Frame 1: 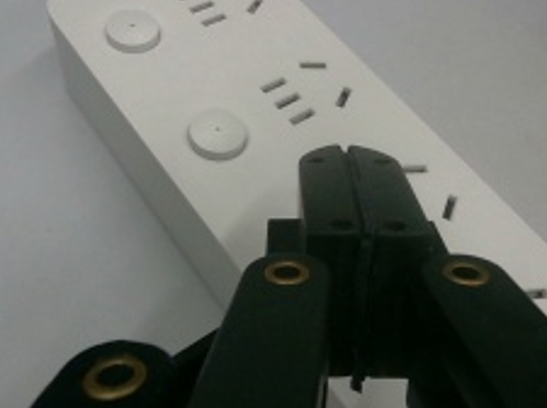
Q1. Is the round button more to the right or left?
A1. left

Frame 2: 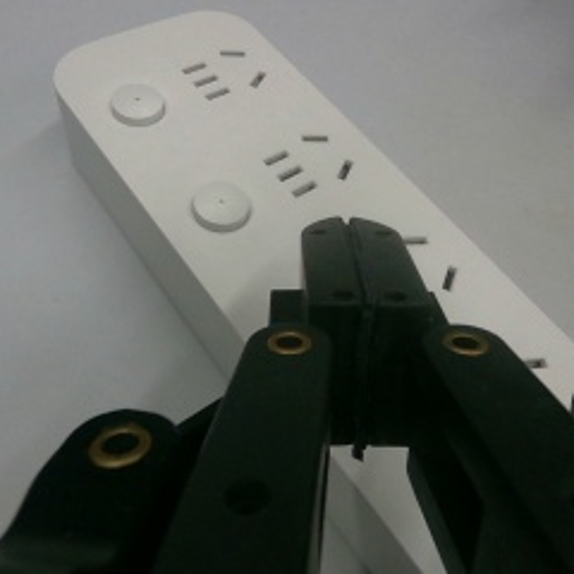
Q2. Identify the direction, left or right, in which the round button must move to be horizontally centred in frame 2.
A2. right

